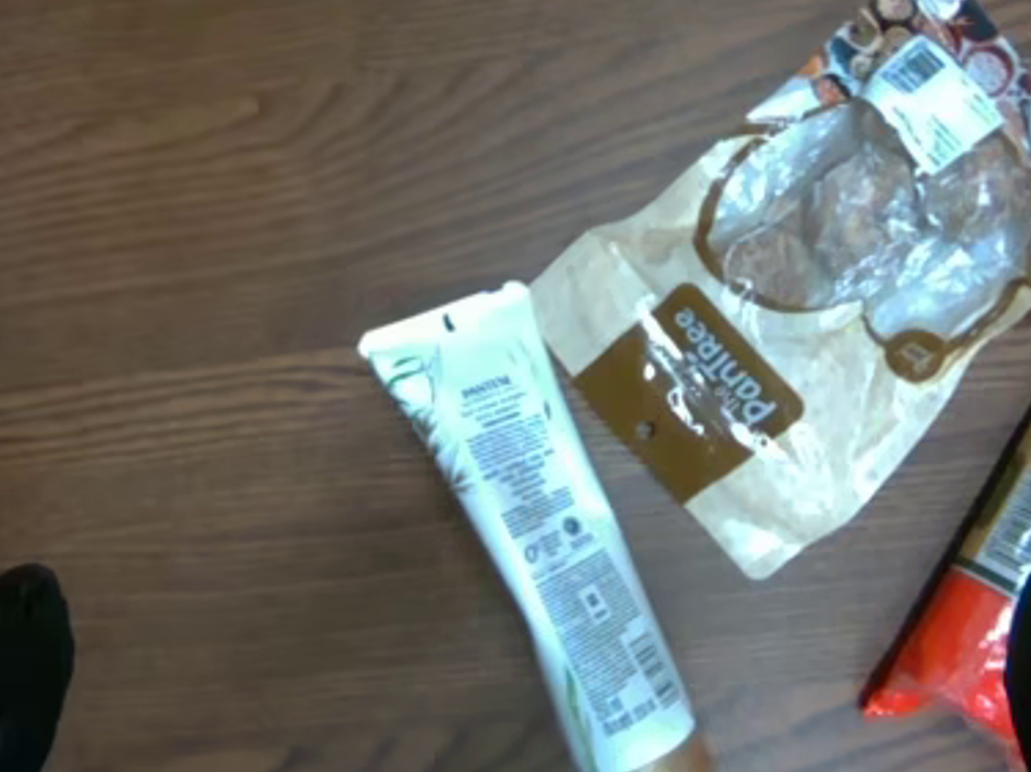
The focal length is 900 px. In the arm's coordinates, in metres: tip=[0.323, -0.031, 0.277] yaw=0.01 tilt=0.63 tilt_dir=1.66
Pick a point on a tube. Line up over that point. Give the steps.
Tube: pixel (457, 358)
Going straight down, the gripper lands at: (559, 505)
Offset right in the image ≈ -0.041 m
Offset up in the image ≈ 0.057 m
Image right, in the arm's axes = (cos(yaw), sin(yaw)) = (cos(0.01), sin(0.01)) = (1.000, 0.010)
Image up, in the arm's axes = (-sin(yaw), cos(yaw)) = (-0.010, 1.000)
Move = offset right × image right + offset up × image up = -0.041 × (1.000, 0.010) + 0.057 × (-0.010, 1.000) = (-0.042, 0.057) m
Goal = tip + move = (0.323, -0.031) + (-0.042, 0.057) = (0.281, 0.026) m
Length of the move = √((-0.042)² + 0.057²) = 0.071 m
Lined up already (within 0.02 m)? 0.071 ≥ 0.02, so no
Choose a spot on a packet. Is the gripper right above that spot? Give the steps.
Packet: pixel (771, 317)
Going straight down, the gripper lands at: (559, 505)
Offset right in the image ≈ 0.083 m
Offset up in the image ≈ 0.074 m
Image right, in the arm's axes = (cos(yaw), sin(yaw)) = (cos(0.01), sin(0.01)) = (1.000, 0.010)
Image up, in the arm's axes = (-sin(yaw), cos(yaw)) = (-0.010, 1.000)
Move = offset right × image right + offset up × image up = 0.083 × (1.000, 0.010) + 0.074 × (-0.010, 1.000) = (0.082, 0.075) m
Goal = tip + move = (0.323, -0.031) + (0.082, 0.075) = (0.405, 0.044) m
Length of the move = √(0.082² + 0.075²) = 0.111 m
Lined up (within 0.02 m)? 0.111 ≥ 0.02, so no
